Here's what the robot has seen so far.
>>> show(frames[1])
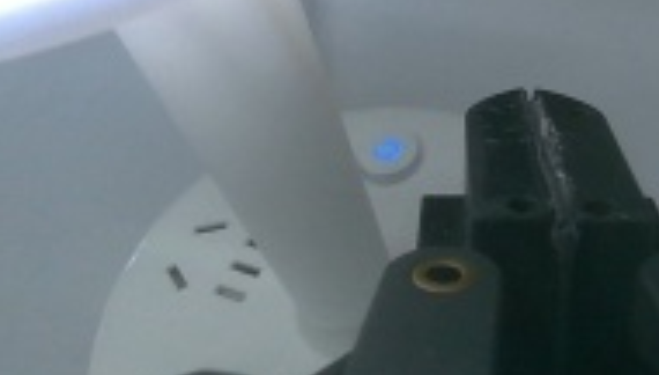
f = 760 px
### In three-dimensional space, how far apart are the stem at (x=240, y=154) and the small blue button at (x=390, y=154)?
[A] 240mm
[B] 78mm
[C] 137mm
B

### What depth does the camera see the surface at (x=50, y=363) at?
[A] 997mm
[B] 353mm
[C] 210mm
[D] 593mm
C

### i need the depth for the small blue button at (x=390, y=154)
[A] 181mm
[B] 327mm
A

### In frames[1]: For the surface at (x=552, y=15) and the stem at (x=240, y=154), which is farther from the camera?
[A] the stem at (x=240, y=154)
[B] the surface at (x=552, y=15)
B

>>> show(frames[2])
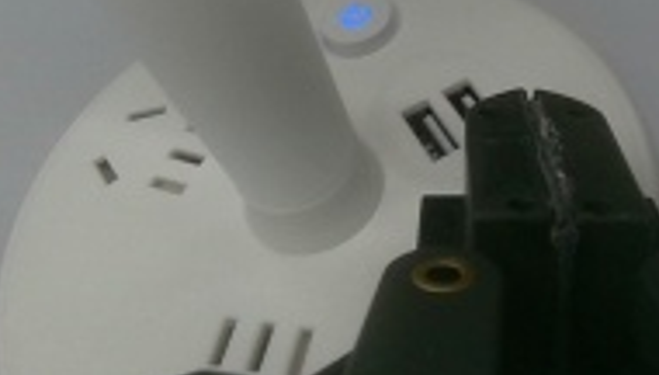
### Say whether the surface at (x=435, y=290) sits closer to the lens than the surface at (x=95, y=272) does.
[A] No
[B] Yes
B

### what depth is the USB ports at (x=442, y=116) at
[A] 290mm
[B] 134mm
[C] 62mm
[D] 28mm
B

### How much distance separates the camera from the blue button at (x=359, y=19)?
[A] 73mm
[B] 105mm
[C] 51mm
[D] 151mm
D

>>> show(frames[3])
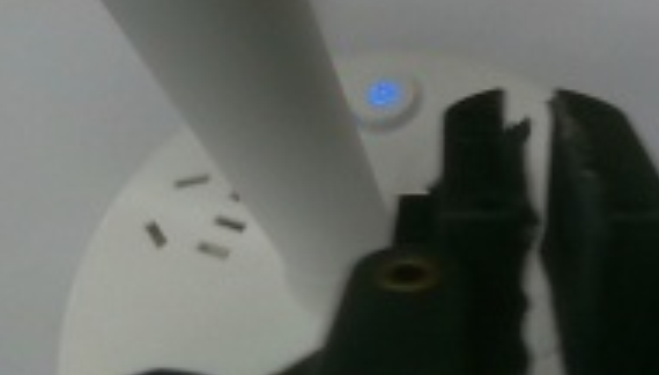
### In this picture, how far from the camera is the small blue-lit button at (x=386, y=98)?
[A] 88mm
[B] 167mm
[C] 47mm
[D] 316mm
B

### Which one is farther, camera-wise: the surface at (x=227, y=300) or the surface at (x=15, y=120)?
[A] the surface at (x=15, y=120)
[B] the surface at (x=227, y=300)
A

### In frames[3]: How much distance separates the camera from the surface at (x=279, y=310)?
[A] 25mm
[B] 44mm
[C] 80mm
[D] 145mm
D

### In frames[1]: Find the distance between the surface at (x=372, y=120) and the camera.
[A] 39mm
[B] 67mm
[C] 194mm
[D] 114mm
C

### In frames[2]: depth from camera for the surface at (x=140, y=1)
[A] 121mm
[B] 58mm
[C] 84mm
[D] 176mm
C

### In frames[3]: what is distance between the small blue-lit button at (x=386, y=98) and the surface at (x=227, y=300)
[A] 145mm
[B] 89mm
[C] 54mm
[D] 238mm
C

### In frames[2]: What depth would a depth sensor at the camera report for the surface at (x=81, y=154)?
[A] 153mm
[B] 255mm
A

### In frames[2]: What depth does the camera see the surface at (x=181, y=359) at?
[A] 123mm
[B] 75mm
A

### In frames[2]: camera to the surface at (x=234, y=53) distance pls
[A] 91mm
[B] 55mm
A

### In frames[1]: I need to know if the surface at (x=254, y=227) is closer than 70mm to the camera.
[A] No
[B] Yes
A

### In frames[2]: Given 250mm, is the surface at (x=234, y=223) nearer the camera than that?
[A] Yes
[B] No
A

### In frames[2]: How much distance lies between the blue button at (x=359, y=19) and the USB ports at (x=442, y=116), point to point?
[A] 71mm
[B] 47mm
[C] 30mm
C

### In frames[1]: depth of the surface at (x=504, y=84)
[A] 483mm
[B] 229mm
B

